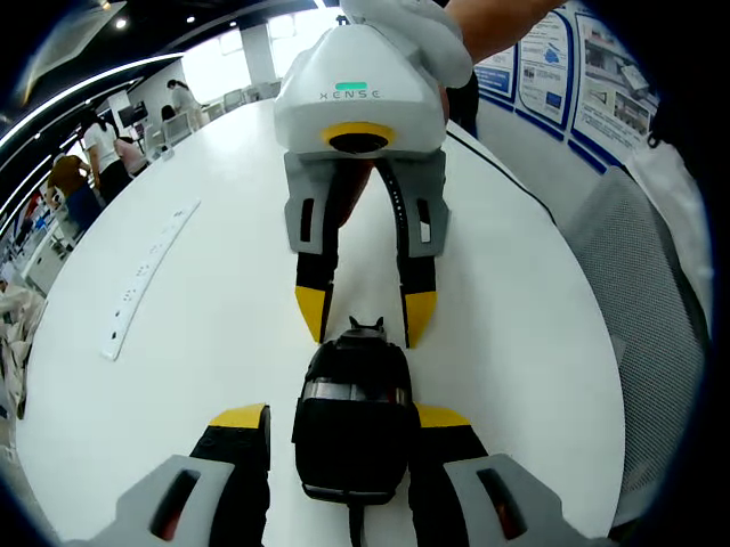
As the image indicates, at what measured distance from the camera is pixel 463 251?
23.0 cm

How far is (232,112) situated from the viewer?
1.09 metres

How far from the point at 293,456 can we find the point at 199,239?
280 mm

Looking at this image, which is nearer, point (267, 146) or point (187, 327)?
point (187, 327)

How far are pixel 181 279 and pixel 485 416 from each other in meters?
0.32

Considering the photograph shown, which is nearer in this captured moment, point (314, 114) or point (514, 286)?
point (314, 114)

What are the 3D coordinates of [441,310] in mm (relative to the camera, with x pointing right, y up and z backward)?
(77, -18, -191)

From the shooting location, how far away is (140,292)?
0.23m

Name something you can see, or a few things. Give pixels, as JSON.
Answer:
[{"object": "hook", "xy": [366, 329]}]

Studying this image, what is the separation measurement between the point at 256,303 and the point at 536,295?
273mm

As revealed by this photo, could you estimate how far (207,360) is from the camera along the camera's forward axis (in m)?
0.17

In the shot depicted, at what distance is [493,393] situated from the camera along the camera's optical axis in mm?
145

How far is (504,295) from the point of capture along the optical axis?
0.20 meters

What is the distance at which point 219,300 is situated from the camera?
0.21m

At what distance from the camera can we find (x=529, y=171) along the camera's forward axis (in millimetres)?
1229

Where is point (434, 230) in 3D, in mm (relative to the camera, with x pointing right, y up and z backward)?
(50, 35, -136)

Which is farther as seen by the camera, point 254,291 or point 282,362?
point 254,291

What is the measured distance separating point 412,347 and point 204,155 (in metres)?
0.72
